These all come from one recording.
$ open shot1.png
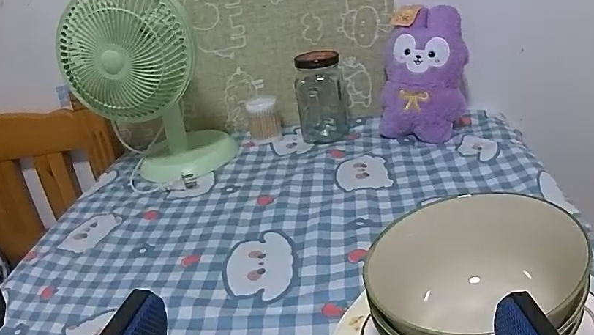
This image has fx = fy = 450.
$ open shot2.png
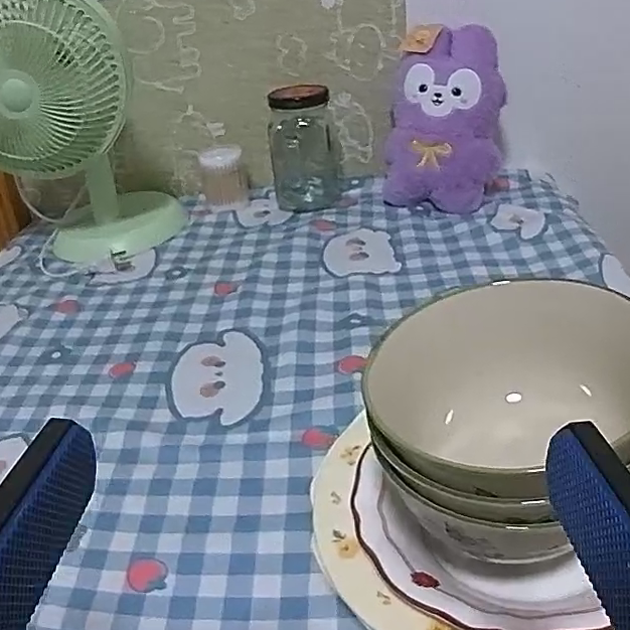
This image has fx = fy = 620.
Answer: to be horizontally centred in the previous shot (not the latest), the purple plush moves left.
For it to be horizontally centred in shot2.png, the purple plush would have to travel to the left.
